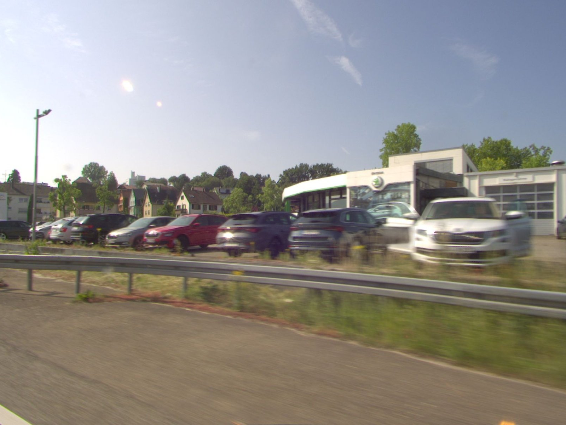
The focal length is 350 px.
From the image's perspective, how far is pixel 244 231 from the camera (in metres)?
9.93

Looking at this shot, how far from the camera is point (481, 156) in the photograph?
2845 inches

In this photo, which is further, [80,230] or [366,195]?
[366,195]

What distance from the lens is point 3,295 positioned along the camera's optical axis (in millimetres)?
7230

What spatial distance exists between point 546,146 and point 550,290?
7614 centimetres

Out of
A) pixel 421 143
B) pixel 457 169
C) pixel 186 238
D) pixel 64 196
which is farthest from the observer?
pixel 64 196

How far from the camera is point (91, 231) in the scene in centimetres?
1663

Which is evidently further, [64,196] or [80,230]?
[64,196]

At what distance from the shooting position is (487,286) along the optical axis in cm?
522

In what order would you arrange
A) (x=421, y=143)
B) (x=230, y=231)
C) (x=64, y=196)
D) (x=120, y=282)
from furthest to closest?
(x=64, y=196) → (x=421, y=143) → (x=230, y=231) → (x=120, y=282)

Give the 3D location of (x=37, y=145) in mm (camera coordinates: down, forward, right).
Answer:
(-3025, 16436, -11608)

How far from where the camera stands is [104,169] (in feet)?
252

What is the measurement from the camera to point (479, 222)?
689cm

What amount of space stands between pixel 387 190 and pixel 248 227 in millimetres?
16268

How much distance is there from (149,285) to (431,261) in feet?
20.9

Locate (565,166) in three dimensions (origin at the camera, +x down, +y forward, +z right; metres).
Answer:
(-2.86, 22.50, 18.21)

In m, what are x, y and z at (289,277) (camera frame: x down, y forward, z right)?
(1.09, 6.08, 0.11)

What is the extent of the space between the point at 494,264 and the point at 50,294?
882 cm

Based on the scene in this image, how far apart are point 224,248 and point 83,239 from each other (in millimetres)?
10124

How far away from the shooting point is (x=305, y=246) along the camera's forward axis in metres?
8.27

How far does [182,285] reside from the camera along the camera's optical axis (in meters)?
8.14

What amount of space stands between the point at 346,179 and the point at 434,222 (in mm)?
19295
